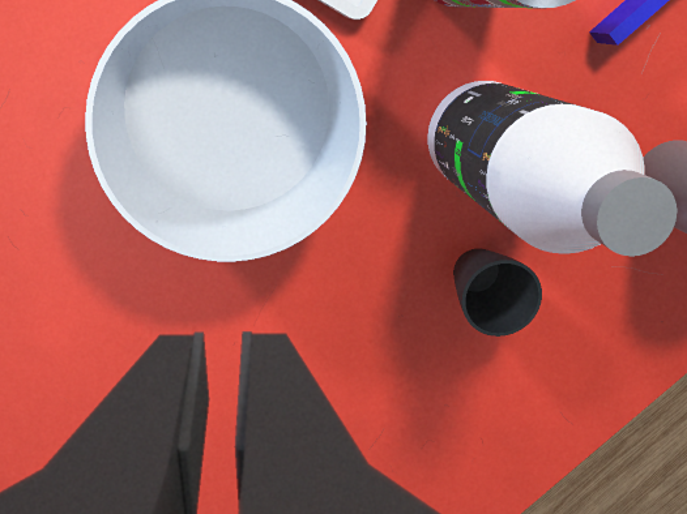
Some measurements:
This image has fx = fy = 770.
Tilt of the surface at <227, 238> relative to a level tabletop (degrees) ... 83
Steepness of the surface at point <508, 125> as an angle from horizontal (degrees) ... 90
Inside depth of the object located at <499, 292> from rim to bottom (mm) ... 44
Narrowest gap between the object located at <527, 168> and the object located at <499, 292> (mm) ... 30
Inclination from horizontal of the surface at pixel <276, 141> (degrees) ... 0
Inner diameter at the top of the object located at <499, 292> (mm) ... 42
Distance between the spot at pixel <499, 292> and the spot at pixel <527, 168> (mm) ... 166
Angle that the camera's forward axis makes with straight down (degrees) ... 20
